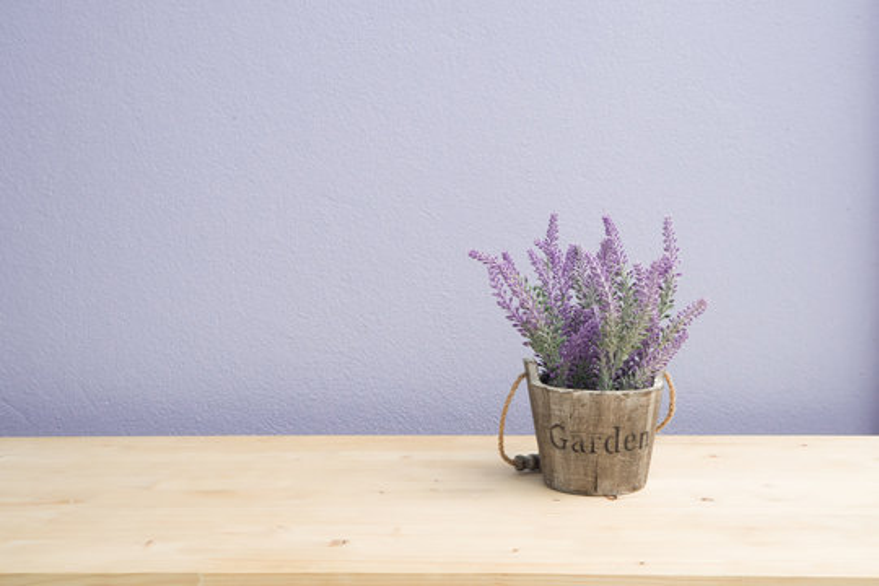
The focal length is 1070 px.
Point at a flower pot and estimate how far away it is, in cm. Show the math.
Pixel: (593, 435)
Edges: (531, 412), (648, 456)
Size in the image = sqrt((648 - 531)^2 + (456 - 412)^2) = 125 px
True size: about 10.7 cm
Depth = focal length * true size / size in the image = 1070 * 10.7 / 125 = 91.6 cm
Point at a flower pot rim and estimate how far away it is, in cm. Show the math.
Pixel: (585, 391)
Edges: (526, 375), (661, 389)
Size in the image = sqrt((661 - 526)^2 + (389 - 375)^2) = 136 px
True size: about 12.2 cm
Depth = focal length * true size / size in the image = 1070 * 12.2 / 136 = 96.0 cm
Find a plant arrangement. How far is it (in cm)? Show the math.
Pixel: (594, 310)
Edges: (471, 256), (686, 334)
Size in the image = sqrt((686 - 471)^2 + (334 - 256)^2) = 229 px
True size: about 20.1 cm
Depth = focal length * true size / size in the image = 1070 * 20.1 / 229 = 93.9 cm
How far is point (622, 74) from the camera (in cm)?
115.9
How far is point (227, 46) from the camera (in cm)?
116.1
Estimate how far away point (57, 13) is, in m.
1.159
